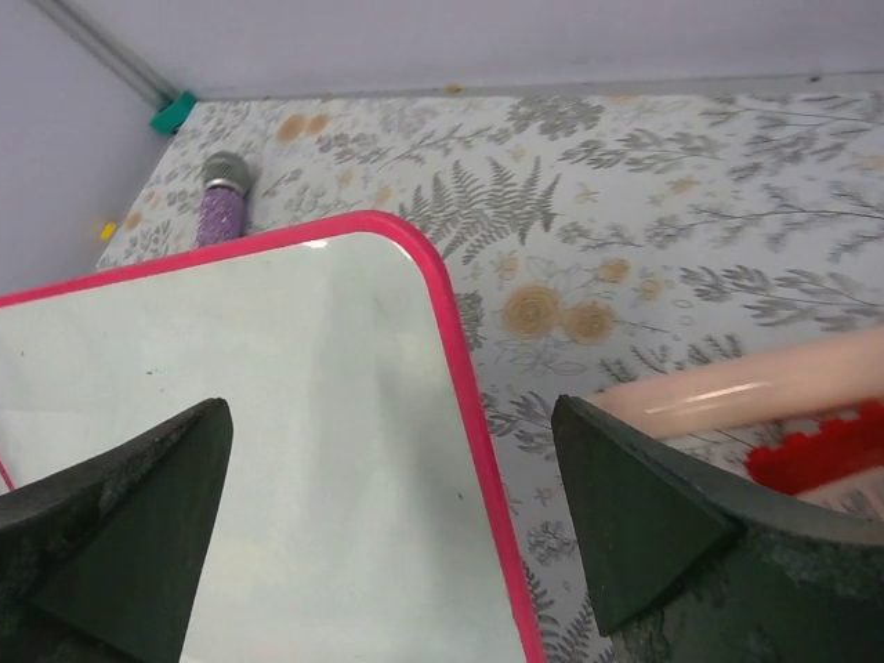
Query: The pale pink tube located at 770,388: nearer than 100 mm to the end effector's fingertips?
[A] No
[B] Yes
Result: A
